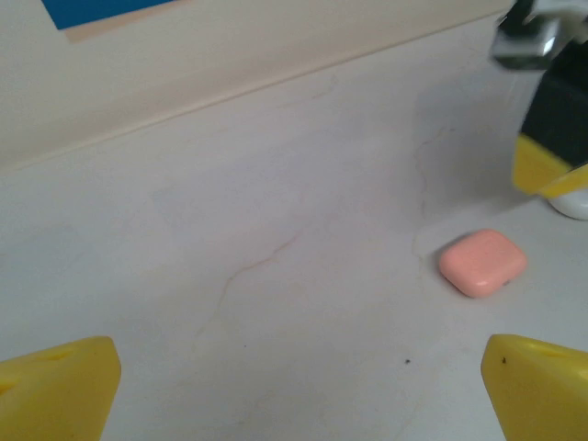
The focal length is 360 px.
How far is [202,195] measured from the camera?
15.00 inches

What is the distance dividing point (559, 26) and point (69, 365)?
0.984ft

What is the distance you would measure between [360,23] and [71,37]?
408mm

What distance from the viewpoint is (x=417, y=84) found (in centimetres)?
48.8

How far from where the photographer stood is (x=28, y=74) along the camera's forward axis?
1.383 feet

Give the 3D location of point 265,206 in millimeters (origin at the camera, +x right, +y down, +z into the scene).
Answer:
(-29, -12, 360)

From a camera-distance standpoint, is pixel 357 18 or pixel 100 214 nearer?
pixel 100 214

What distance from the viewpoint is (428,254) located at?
299mm

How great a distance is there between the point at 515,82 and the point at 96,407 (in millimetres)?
554

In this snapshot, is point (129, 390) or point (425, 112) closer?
point (129, 390)

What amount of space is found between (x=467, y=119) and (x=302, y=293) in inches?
11.63

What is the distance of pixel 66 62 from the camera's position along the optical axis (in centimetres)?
43.0

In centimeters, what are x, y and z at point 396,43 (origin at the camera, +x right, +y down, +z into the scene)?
(17.3, -29.9, 61.3)

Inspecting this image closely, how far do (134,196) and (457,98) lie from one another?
1.336ft

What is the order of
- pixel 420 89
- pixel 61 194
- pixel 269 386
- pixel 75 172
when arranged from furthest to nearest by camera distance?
pixel 420 89 > pixel 75 172 > pixel 61 194 > pixel 269 386

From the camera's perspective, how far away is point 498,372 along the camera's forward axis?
0.292 ft

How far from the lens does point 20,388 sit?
67mm

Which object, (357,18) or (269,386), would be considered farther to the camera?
(357,18)

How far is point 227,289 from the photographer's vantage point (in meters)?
0.297

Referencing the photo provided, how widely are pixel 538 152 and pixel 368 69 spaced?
37.2 centimetres

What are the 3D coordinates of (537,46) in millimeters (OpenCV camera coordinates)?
(159, -112, 233)

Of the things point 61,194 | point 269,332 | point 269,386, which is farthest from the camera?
point 61,194

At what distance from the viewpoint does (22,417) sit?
0.210ft
